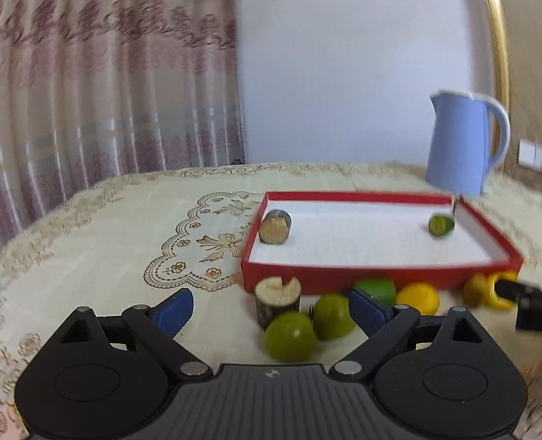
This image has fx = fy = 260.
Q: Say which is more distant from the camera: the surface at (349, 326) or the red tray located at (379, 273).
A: the red tray located at (379, 273)
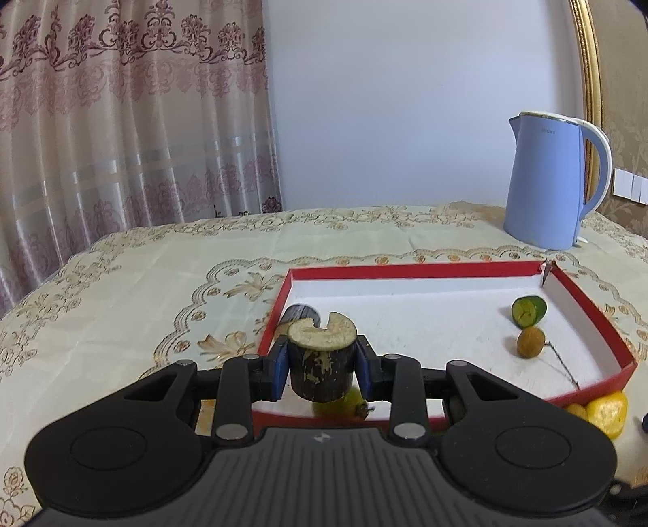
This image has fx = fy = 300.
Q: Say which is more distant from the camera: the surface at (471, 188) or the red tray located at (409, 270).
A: the surface at (471, 188)
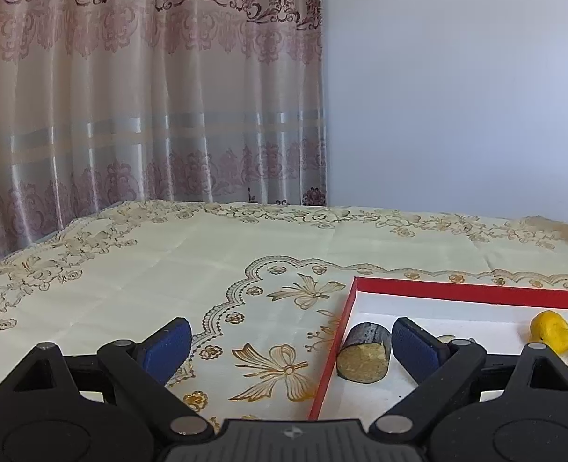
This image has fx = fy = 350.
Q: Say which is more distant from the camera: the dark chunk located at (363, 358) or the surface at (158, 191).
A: the surface at (158, 191)
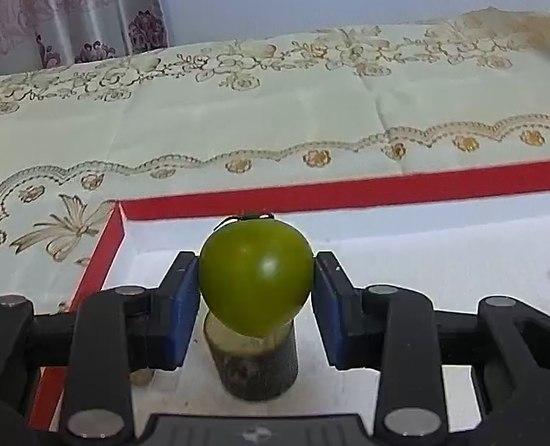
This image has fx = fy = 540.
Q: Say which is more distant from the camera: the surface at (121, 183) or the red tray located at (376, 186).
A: the surface at (121, 183)
